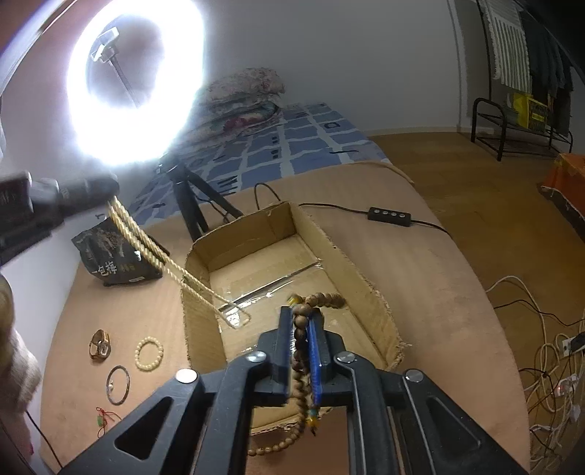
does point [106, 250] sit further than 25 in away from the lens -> No.
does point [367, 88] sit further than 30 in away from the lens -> Yes.
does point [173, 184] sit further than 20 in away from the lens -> No.
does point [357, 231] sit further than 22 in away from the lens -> No.
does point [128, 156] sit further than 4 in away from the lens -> Yes.
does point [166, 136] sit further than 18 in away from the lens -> No.
